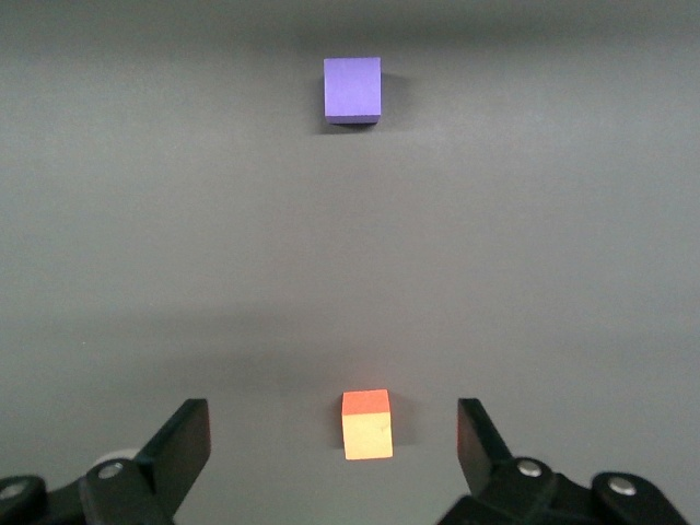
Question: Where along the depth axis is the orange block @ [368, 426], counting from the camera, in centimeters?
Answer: The orange block @ [368, 426] appears at a camera distance of 53 centimeters.

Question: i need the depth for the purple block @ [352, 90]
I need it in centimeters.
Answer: Looking through the camera, the purple block @ [352, 90] is about 46 centimeters away.

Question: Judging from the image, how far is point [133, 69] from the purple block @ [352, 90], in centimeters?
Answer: Straight-line distance, point [133, 69] to the purple block @ [352, 90]: 28 centimeters.

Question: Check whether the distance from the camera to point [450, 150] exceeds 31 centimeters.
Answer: Yes

